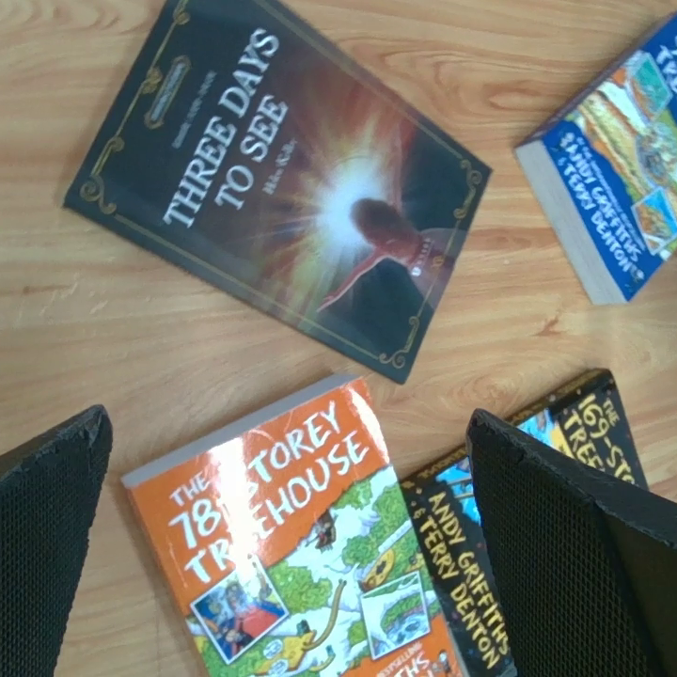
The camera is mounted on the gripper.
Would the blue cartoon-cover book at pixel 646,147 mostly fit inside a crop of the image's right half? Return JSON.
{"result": "yes"}
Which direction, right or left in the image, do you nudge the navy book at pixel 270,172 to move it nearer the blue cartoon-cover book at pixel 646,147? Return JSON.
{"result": "right"}
